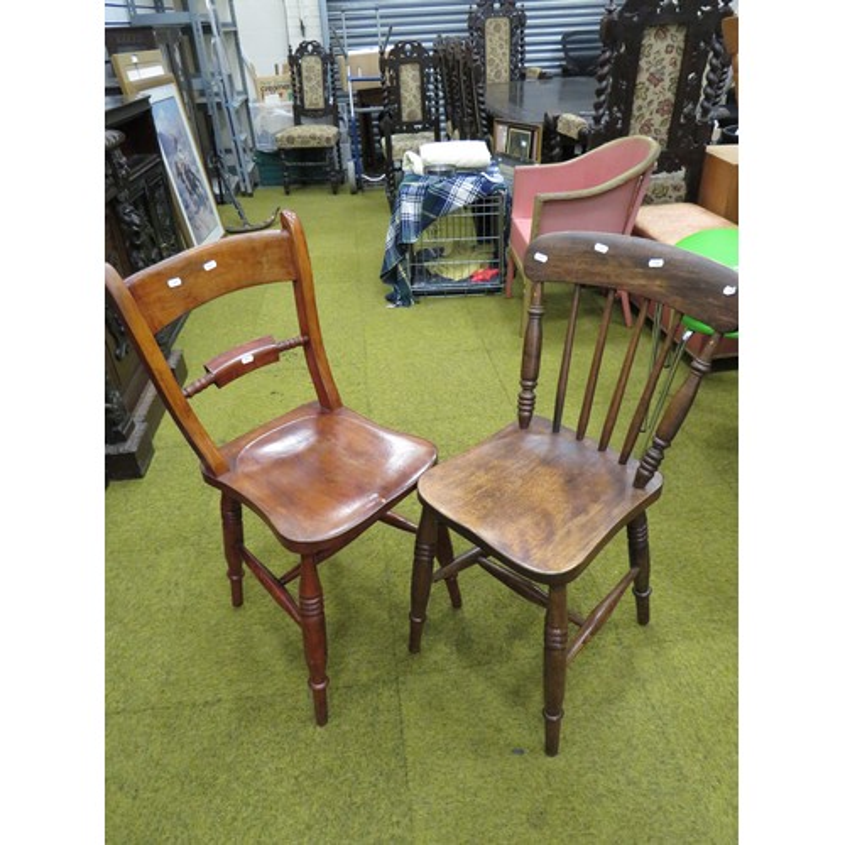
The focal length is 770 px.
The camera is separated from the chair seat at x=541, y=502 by 139.9 cm.
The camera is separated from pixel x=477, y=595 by 171.6 cm.
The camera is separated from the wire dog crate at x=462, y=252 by 306.5 cm.
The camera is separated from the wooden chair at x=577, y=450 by 150.0 cm.
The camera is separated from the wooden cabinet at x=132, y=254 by 225.9 cm.
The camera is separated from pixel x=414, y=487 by 145.0 cm.
